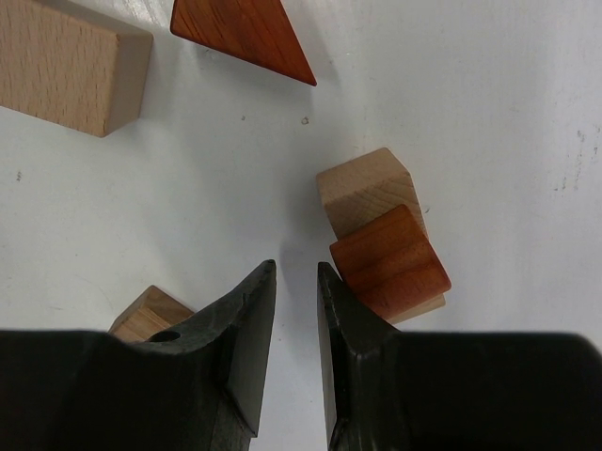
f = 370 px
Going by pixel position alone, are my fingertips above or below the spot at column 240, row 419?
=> above
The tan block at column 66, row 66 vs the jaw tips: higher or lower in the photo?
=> higher
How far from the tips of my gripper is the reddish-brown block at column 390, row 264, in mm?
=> 44
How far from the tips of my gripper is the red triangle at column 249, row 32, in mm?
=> 87
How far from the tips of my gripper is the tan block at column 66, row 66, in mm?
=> 99
